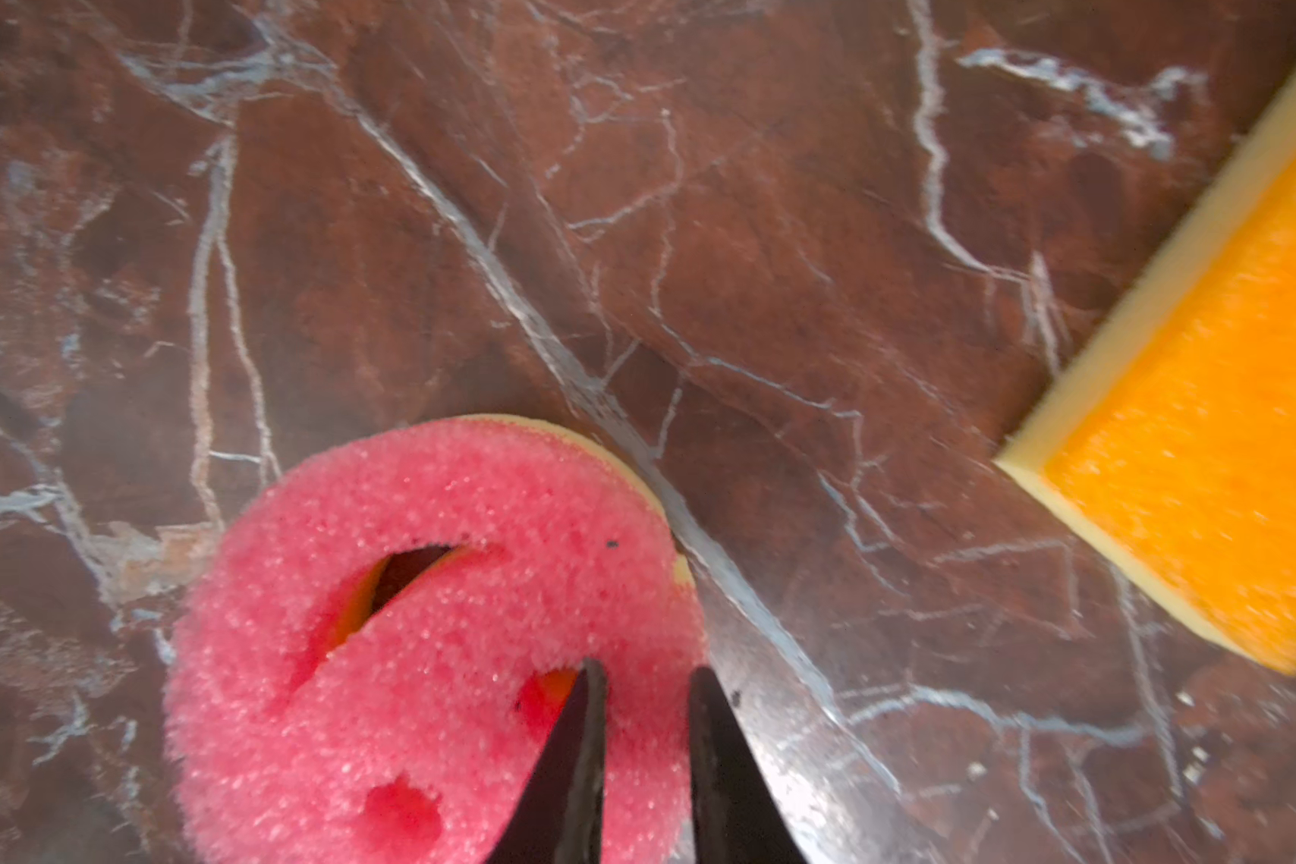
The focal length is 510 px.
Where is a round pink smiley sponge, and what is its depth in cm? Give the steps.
Position in the image: (358, 745)
Edges: (175, 640), (704, 640)
Size in pixels = 704 − 175 = 529 px
Physical size ≈ 9.6 cm
Distance from the camera = focal length × physical size ÷ size in pixels = 510 × 9.6 ÷ 529 = 9.3 cm
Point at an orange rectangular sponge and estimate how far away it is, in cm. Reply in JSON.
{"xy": [1198, 444], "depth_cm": 10.8}
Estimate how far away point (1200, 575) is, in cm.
11.1
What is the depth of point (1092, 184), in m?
0.122
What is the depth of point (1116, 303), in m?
0.124
